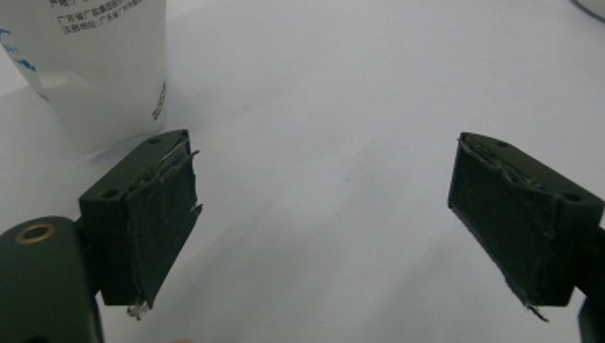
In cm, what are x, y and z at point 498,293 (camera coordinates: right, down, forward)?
(7.0, 4.3, 12.7)

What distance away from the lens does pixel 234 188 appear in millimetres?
139

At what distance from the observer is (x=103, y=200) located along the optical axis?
64mm

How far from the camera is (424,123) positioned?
0.167 m

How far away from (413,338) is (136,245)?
0.303ft

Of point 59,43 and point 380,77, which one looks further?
point 380,77

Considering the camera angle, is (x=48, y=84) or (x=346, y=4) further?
(x=346, y=4)

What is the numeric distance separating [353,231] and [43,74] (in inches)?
4.56

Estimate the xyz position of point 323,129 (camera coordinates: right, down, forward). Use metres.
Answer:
(0.009, -0.019, 0.159)

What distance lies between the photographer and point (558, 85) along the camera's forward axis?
0.622ft

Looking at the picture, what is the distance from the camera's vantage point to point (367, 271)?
0.416 feet

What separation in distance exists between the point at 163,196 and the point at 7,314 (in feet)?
0.113

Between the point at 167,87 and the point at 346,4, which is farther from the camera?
the point at 346,4

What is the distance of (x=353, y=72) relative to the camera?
180 millimetres

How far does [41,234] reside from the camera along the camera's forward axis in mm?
65

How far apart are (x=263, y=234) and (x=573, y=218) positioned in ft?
0.303

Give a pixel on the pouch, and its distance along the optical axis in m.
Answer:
(93,40), 0.107 m

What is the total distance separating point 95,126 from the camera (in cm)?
13.2
